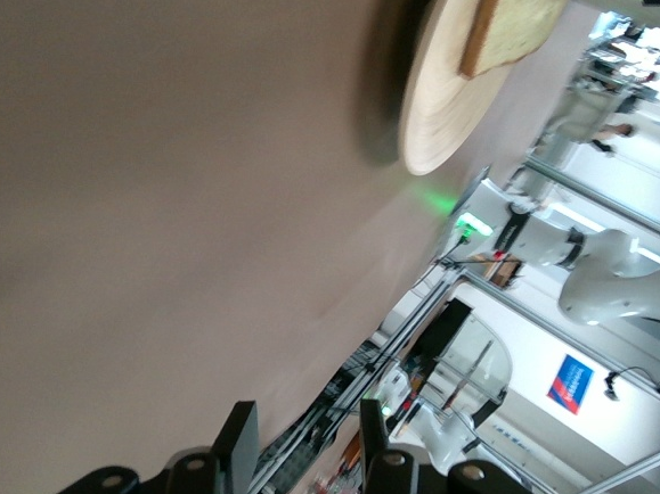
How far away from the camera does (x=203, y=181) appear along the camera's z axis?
28.4cm

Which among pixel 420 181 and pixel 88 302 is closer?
pixel 88 302

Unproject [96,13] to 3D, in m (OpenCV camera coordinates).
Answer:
(-0.094, -0.094, 0.180)

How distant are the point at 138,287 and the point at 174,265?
0.095 feet

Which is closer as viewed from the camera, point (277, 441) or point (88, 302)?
point (88, 302)

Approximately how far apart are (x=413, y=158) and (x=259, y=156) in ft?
0.704

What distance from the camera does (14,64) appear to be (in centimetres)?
16.6

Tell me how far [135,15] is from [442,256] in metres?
1.078

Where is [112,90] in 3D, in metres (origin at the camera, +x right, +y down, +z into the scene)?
(-0.099, -0.071, 0.202)

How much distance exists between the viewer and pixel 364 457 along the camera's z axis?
0.413 feet

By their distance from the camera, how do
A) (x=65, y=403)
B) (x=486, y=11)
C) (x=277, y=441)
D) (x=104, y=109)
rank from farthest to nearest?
(x=277, y=441) → (x=486, y=11) → (x=65, y=403) → (x=104, y=109)

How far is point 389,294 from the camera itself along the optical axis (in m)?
0.940

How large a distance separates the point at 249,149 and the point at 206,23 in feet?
0.304

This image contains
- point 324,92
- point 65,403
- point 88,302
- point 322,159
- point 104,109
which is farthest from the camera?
point 322,159

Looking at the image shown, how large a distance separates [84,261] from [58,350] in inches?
2.39

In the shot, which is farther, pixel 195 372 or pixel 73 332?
pixel 195 372

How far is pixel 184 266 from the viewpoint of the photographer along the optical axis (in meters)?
0.311

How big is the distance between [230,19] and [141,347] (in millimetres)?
228

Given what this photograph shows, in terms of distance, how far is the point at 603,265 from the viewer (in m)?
0.937

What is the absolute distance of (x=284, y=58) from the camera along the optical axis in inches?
11.26

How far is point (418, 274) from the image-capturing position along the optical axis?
1.114m

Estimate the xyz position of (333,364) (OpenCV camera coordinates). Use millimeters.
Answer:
(7, 231, 860)

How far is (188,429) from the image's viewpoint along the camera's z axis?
0.459 m
